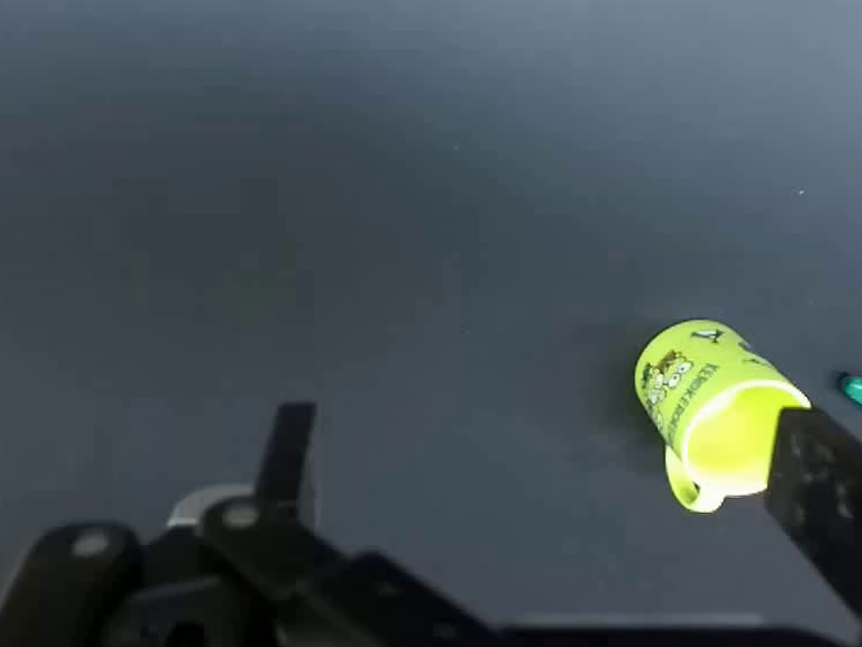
From this photo, how wide is the cup? Use cm.
=> It measures about 8.6 centimeters.
Can u tell how long the cup is
Use cm.
=> 12.4 centimeters end to end.
Please tell me the depth of the cup as seen from the camera. Use cm.
=> Around 52.0 centimeters.
